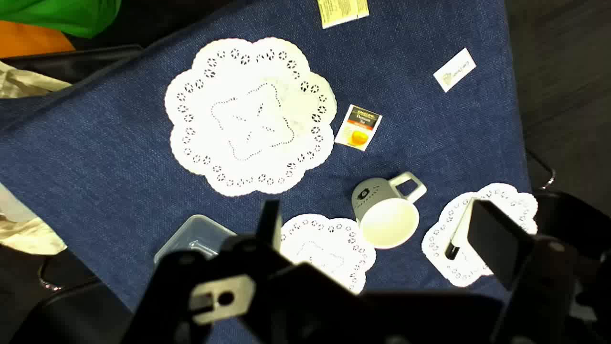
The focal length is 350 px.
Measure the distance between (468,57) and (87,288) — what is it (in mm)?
1204

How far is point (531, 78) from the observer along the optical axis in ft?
4.754

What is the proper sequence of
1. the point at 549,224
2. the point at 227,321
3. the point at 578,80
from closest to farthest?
the point at 227,321
the point at 549,224
the point at 578,80

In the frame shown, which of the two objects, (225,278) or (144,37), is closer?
(225,278)

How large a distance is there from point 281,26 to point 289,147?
17.9cm

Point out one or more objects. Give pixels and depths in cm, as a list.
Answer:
- white cup (389,222): 56.3 cm
- pen (459,229): 68.4 cm

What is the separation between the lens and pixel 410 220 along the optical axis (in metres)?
0.554

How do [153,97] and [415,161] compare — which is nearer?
[153,97]

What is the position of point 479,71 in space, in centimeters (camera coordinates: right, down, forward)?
(26.5, -15.4, 53.9)

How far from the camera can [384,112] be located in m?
0.548

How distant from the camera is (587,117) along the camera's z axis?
1583 millimetres

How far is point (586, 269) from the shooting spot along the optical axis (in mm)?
112

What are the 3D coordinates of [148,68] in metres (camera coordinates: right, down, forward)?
(-0.212, -0.139, 0.468)

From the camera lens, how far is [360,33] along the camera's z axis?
48.6cm

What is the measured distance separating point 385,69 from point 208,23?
254 millimetres

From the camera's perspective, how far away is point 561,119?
5.163ft

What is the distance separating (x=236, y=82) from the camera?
494mm

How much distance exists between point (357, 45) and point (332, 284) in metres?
0.457
